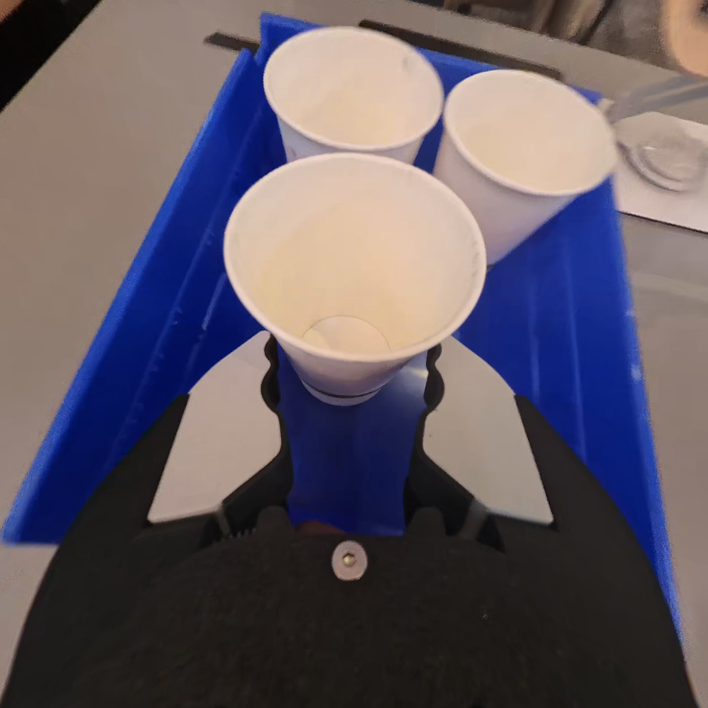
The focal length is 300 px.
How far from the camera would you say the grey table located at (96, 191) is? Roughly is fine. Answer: It's 247 millimetres away.
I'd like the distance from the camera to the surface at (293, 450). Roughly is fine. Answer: Estimated at 197 millimetres.
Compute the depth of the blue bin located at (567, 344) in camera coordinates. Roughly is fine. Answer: I'd estimate 160 millimetres.
